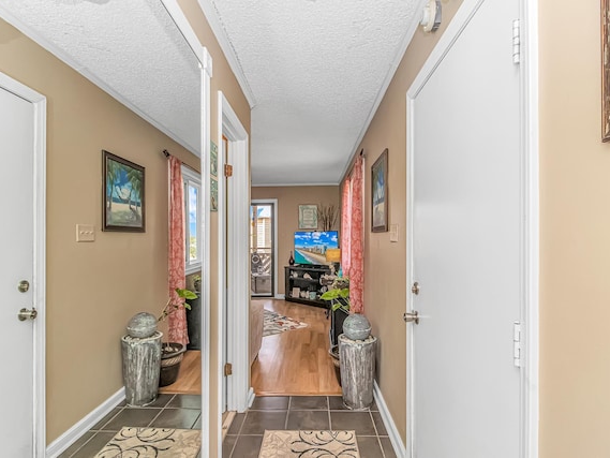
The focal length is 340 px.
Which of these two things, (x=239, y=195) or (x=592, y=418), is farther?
(x=239, y=195)

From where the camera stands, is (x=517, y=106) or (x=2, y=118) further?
(x=517, y=106)

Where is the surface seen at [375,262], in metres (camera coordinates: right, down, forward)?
(0.62, 0.29, 2.99)

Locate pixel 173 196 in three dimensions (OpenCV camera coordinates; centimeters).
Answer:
(-49, -12, 125)

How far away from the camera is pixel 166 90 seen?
1211mm

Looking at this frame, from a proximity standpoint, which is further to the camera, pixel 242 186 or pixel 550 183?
pixel 242 186

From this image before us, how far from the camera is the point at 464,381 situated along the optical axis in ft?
3.90

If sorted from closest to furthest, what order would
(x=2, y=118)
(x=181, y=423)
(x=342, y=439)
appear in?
(x=2, y=118), (x=181, y=423), (x=342, y=439)

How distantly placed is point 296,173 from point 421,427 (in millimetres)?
5199

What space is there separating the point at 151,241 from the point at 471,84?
118 cm

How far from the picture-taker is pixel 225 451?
2125 millimetres

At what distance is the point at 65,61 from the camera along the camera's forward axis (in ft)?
2.35

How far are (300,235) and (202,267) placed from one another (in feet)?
19.6

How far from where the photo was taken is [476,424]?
1.10m

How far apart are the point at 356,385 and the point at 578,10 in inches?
102

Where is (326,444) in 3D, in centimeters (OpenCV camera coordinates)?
(14, 140, 220)

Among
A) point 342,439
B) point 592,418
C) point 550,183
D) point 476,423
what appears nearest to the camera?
point 592,418

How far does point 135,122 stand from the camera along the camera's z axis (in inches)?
39.8

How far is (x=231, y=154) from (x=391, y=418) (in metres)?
2.18

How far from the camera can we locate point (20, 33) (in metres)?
0.59

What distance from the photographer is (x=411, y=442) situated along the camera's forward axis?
1789mm

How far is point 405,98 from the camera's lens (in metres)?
1.98

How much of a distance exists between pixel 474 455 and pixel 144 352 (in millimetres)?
1119
